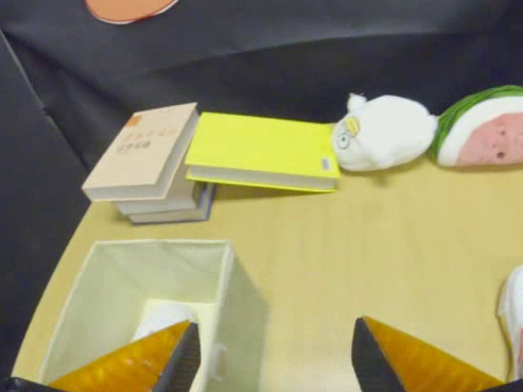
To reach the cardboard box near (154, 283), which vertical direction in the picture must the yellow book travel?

Down

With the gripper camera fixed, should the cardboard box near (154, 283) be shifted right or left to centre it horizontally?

Right

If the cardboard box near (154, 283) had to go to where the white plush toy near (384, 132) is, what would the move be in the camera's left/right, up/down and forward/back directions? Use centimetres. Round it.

Right: 34 centimeters, up: 25 centimeters, forward: 12 centimeters

